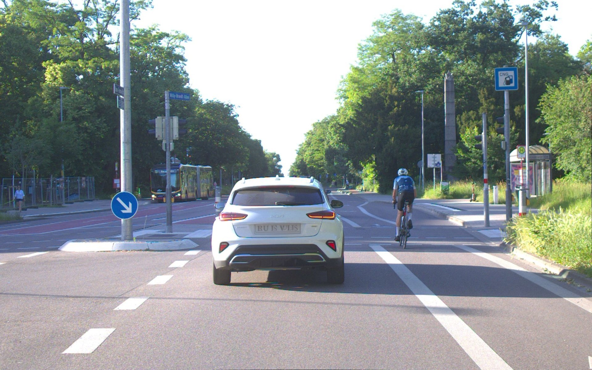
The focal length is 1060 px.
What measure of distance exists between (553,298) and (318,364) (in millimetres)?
5364

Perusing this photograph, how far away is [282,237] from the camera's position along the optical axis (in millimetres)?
13396

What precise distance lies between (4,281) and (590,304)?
26.9 feet

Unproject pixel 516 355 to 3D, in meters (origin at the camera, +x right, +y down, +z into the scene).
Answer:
(1.88, 1.47, 8.94)

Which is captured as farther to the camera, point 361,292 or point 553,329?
point 361,292

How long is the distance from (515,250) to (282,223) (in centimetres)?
889

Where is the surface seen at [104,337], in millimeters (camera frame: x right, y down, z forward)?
(-1748, 1427, 9718)

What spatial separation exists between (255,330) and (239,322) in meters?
0.46

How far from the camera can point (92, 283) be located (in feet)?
48.4

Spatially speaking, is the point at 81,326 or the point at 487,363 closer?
the point at 487,363

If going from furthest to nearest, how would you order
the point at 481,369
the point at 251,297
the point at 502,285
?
the point at 502,285 > the point at 251,297 > the point at 481,369

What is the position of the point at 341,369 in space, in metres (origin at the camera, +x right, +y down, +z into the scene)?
(0.37, 1.47, 8.30)

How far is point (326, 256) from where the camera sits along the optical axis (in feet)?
44.0

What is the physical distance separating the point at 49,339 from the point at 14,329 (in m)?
0.87

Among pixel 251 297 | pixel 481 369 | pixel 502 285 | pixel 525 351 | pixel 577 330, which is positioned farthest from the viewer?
pixel 502 285

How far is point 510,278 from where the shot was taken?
49.9 feet

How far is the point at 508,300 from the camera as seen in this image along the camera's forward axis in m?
12.6

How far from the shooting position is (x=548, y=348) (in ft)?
30.3

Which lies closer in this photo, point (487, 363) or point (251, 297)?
point (487, 363)

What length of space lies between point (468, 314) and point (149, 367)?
14.4 feet

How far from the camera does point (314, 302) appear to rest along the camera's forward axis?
1253 centimetres

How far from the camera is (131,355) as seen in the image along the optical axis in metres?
8.89

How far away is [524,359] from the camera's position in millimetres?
8687
